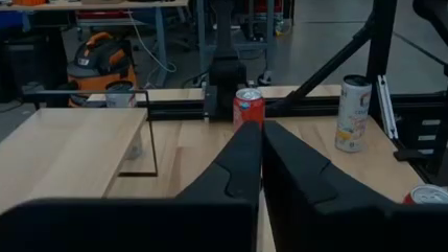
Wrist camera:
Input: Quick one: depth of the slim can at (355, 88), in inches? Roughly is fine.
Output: Approx. 26 inches.
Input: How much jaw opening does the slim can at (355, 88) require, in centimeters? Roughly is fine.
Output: Approx. 5 centimeters.
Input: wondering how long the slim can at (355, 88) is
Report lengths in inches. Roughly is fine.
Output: Approx. 6 inches.
